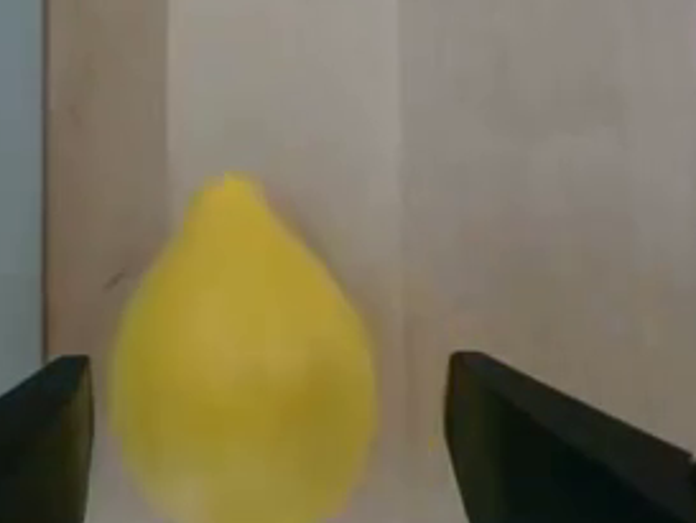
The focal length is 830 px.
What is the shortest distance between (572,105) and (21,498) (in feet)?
0.368

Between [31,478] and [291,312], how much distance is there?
0.185 feet

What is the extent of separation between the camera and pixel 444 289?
150 mm

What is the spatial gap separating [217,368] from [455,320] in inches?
1.89

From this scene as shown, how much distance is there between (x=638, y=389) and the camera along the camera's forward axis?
0.471 ft

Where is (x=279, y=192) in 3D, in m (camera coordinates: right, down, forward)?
(-0.013, -0.013, 0.156)

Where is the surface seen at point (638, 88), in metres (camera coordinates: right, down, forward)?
(0.046, -0.028, 0.145)

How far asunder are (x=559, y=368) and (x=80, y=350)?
91 mm

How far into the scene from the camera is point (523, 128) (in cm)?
14.8

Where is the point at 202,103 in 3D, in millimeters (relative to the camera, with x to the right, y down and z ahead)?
(-29, -31, 160)

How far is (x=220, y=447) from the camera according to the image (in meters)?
0.119

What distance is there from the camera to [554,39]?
148 millimetres

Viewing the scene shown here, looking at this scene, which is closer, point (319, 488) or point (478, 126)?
point (319, 488)

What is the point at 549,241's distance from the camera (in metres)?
0.147

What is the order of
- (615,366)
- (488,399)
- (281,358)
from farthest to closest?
1. (615,366)
2. (281,358)
3. (488,399)

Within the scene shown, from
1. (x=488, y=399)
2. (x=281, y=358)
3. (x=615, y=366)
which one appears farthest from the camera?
(x=615, y=366)

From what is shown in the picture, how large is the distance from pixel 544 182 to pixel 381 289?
0.033 meters

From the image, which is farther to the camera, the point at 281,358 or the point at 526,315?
the point at 526,315

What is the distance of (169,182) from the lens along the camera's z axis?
16.1cm

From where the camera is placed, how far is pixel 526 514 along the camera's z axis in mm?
89

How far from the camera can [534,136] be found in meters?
0.148

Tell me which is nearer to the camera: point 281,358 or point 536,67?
point 281,358

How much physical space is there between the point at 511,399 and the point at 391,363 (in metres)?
0.059
